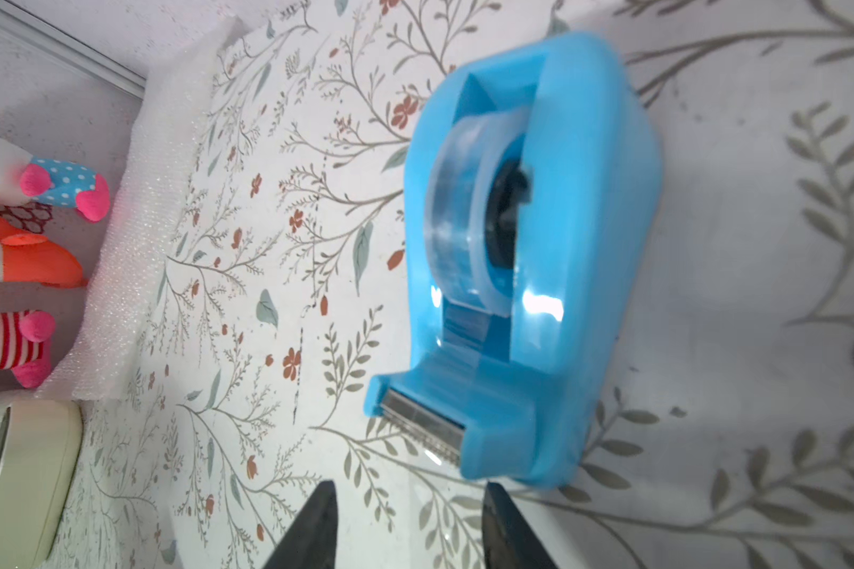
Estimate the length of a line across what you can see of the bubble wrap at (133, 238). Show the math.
Actual span ≈ 45.2 cm
Opposite edges: (77, 398), (205, 36)
Apparent span = √((205 - 77)² + (398 - 36)²) = 384 px
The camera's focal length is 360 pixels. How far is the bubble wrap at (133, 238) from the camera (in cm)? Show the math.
Depth = focal length × actual span / apparent span = 360 × 45.2 / 384 = 42.4 cm
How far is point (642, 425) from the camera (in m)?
0.089
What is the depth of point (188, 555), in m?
0.230
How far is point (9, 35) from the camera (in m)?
0.531
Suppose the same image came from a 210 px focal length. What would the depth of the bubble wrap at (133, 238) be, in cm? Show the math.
Depth = focal length × actual span / apparent span = 210 × 45.2 / 384 = 24.7 cm
